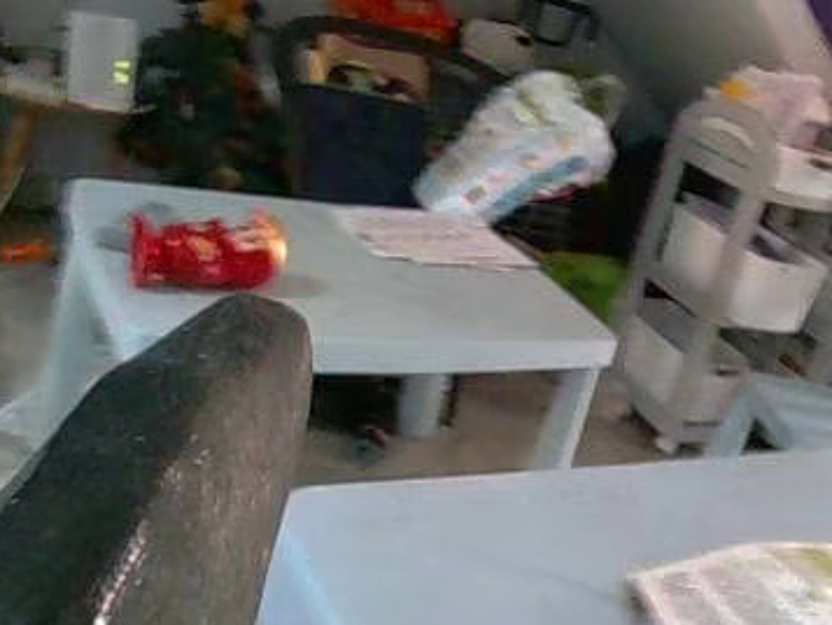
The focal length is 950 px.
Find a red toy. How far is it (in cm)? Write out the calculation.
Position in the image: (189, 255)
Edge pixels: (131, 250), (285, 250)
Span in pixels = 285 − 131 = 154 px
True span ≈ 16.9 cm
Distance from the camera = focal length × true span ÷ span in pixels = 950 × 16.9 ÷ 154 = 104.3 cm
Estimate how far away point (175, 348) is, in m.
0.082
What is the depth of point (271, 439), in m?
0.086
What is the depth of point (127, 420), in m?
0.070
